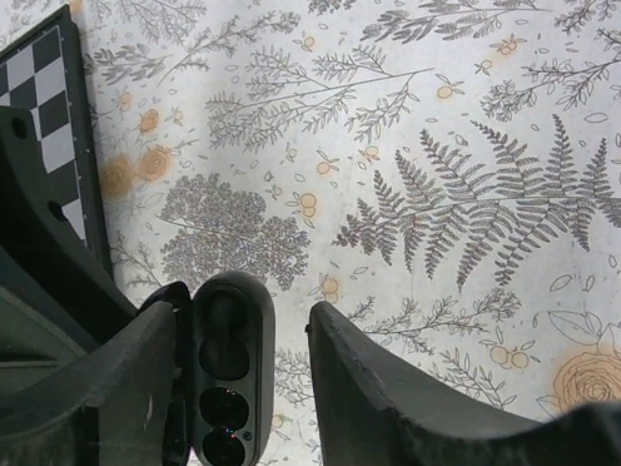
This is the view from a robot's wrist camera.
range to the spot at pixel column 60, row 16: 480 millimetres
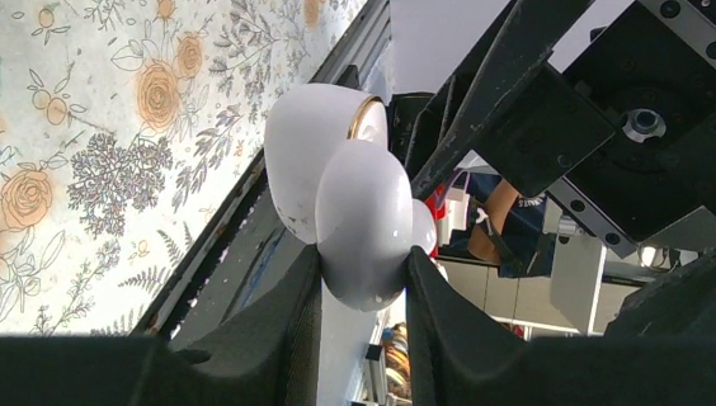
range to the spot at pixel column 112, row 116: 295 millimetres
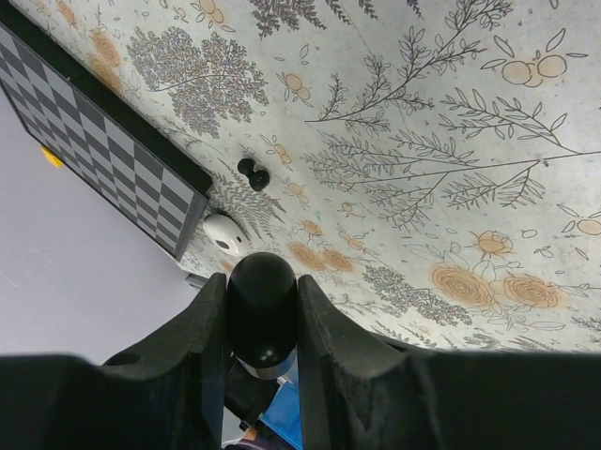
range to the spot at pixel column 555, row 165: 167 millimetres
